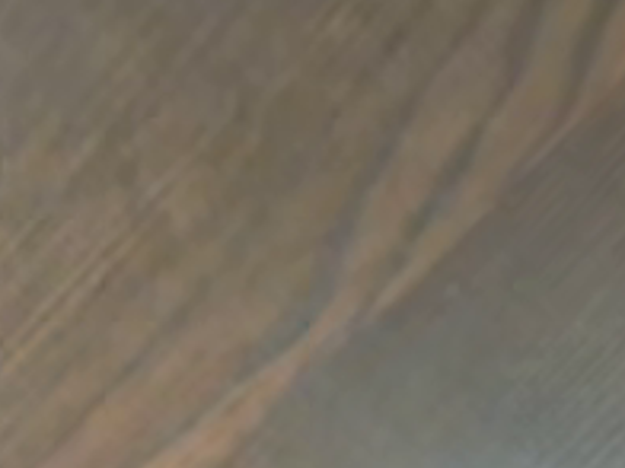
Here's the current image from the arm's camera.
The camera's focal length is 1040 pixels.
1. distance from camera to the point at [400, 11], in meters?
0.366
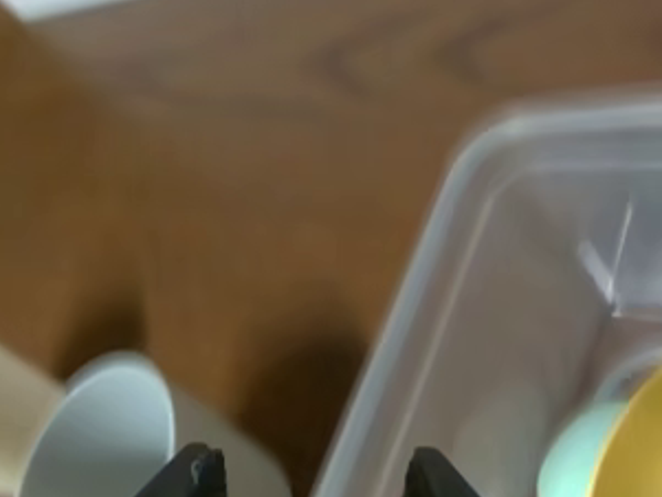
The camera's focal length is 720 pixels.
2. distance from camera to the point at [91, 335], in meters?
0.413
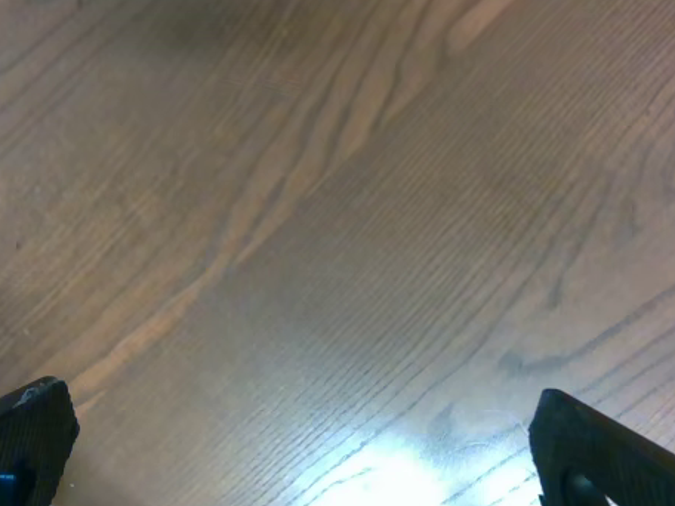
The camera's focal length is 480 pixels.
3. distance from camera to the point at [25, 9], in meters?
0.355
